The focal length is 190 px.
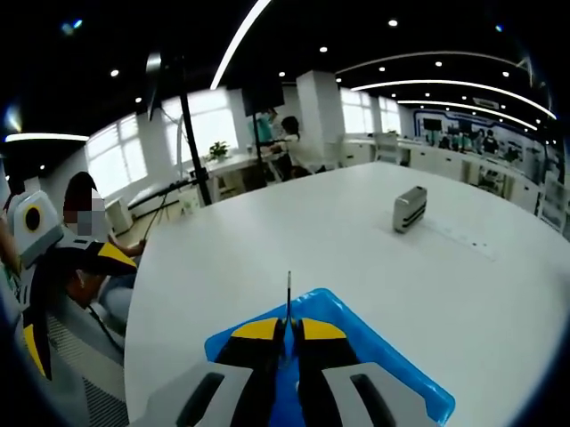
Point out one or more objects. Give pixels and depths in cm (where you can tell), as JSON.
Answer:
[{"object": "container", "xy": [392, 365], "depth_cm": 9.4}, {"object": "tweezers", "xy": [288, 298]}]

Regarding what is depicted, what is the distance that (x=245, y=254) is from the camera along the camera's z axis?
0.33 meters

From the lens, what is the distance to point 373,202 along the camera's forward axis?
0.46m

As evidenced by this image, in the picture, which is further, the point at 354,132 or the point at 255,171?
the point at 354,132

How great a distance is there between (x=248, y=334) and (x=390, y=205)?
470 mm

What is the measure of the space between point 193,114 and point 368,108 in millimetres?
4963

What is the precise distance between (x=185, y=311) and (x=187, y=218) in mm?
412

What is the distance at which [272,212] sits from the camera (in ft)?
1.59

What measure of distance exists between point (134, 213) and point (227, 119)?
3.07 meters

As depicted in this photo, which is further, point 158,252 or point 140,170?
point 140,170

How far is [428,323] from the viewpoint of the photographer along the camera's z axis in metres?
0.15

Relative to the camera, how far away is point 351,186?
0.60 m

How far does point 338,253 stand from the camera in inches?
11.68

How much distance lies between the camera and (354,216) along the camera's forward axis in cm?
40.4

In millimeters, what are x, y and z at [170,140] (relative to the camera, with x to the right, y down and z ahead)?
(-2536, -1915, 3190)

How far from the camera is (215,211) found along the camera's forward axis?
0.57 metres

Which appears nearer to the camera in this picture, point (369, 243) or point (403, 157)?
point (369, 243)

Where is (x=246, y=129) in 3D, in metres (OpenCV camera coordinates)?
(-0.963, -2.317, 3.912)
